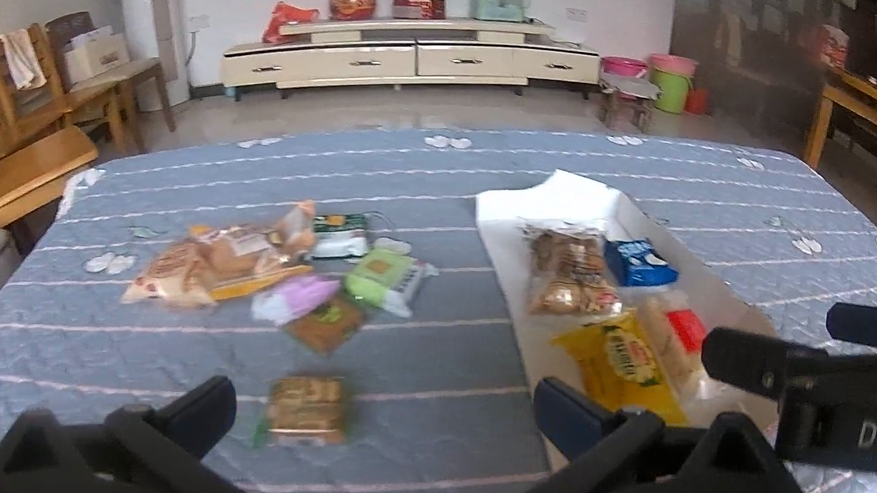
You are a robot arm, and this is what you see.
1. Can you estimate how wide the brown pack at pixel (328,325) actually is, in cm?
That'd be about 3.2cm.
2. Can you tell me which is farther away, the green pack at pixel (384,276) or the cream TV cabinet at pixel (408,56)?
I think the cream TV cabinet.
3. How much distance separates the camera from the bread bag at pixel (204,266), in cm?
33.8cm or so.
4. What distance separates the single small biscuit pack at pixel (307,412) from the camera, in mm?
Looks like 258mm.
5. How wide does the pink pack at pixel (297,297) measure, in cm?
About 2.7cm.
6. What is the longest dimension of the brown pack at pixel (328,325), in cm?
It's about 4.8cm long.
